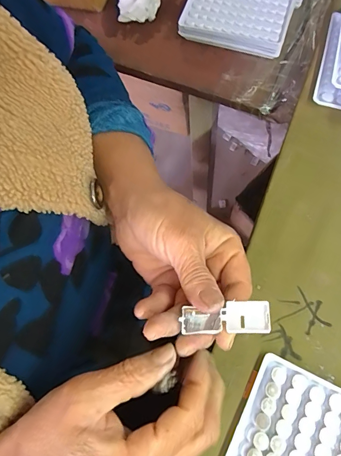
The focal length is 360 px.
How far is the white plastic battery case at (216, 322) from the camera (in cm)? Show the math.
Endpoints: (178, 319), (270, 317)
Physical size: about 5.7 cm
Size in the image = sqrt((270 - 178)^2 + (319 - 317)^2) = 92 px
Distance from the camera = focal length * physical size / size in the image = 360 * 5.7 / 92 = 22.3 cm
